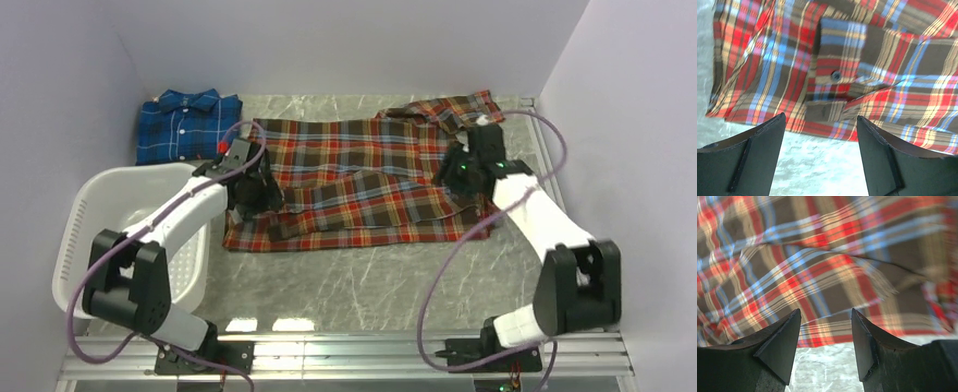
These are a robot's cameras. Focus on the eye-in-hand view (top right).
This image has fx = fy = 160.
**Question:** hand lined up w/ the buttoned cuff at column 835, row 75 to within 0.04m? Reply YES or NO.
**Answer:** YES

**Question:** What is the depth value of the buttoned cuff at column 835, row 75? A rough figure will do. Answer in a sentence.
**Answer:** The range from the camera to the buttoned cuff at column 835, row 75 is 0.19m.

